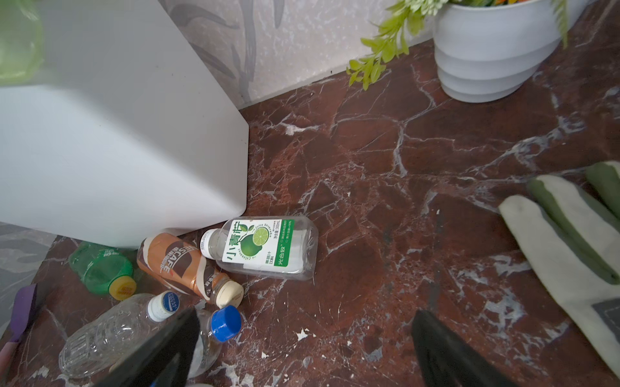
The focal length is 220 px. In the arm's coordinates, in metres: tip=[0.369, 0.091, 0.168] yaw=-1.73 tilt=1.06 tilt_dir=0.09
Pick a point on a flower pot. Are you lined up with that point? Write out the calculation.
Flower pot: at (494, 43)
Going straight down, the gripper lands at: (363, 327)
Gap right in the image ≈ 0.167 m
Gap up in the image ≈ 0.210 m
Image right, in the arm's axes = (cos(yaw), sin(yaw)) = (cos(-1.73), sin(-1.73)) = (-0.159, -0.987)
Image up, in the arm's axes = (-sin(yaw), cos(yaw)) = (0.987, -0.159)
Move = gap right * image right + gap up * image up = 0.167 * (-0.159, -0.987) + 0.210 * (0.987, -0.159) = (0.181, -0.198) m
New position = tip + move = (0.369, 0.091) + (0.181, -0.198) = (0.550, -0.107) m
Length of the move = sqrt(0.181^2 + (-0.198)^2) = 0.268 m
Lined up (within 0.02 m)? 0.268 >= 0.02, so no
